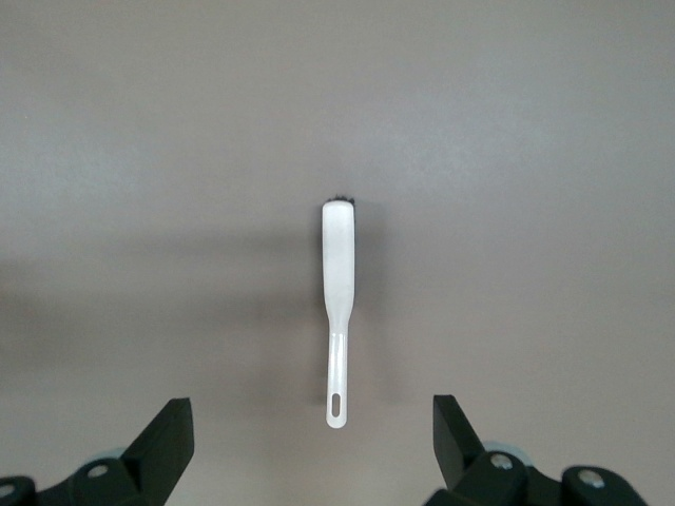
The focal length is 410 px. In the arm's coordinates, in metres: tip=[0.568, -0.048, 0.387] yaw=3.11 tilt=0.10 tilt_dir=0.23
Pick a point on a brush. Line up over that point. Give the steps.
Brush: at (339, 265)
Going straight down, the gripper lands at: (357, 256)
Offset right in the image ≈ -0.023 m
Offset up in the image ≈ -0.006 m
Image right, in the arm's axes = (cos(yaw), sin(yaw)) = (cos(3.11), sin(3.11)) = (-1.000, 0.032)
Image up, in the arm's axes = (-sin(yaw), cos(yaw)) = (-0.032, -1.000)
Move = offset right * image right + offset up * image up = -0.023 * (-1.000, 0.032) + (-0.006) * (-0.032, -1.000) = (0.023, 0.005) m
Goal = tip + move = (0.568, -0.048) + (0.023, 0.005) = (0.591, -0.043) m
Length of the move = sqrt(0.023^2 + 0.005^2) = 0.024 m
Lined up to begin with (within 0.02 m)? 0.024 >= 0.02, so no
